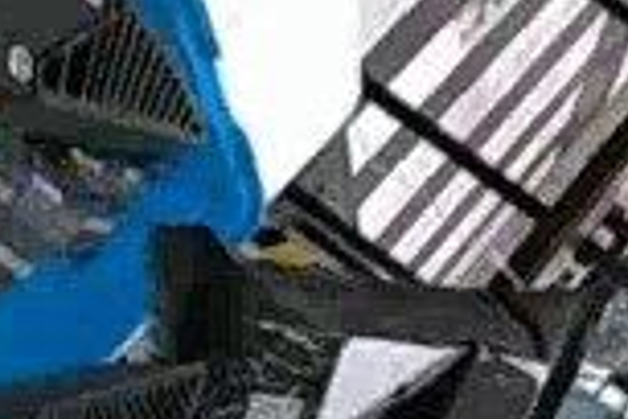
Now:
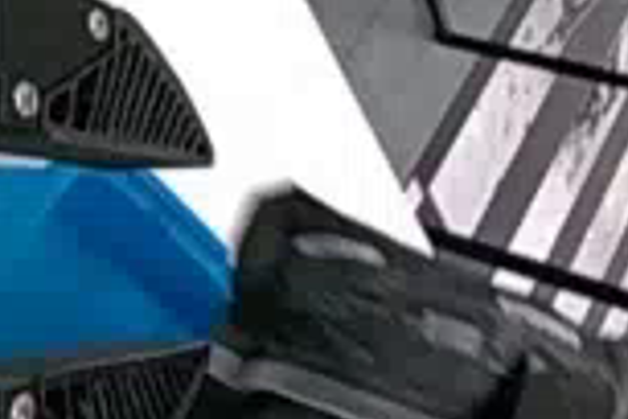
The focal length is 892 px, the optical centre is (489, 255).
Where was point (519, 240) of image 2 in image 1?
[400, 81]
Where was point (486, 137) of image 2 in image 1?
out of view
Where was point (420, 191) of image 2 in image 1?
hidden
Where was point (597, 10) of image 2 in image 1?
out of view
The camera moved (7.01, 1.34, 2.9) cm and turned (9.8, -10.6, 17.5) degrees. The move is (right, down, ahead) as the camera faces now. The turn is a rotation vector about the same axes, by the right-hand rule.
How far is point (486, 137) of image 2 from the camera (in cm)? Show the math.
In image 1: out of view, so can't triangulate
Depth ≈ 274.1 cm
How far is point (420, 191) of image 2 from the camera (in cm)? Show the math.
In image 1: hidden, so can't triangulate
Depth ≈ 247.9 cm
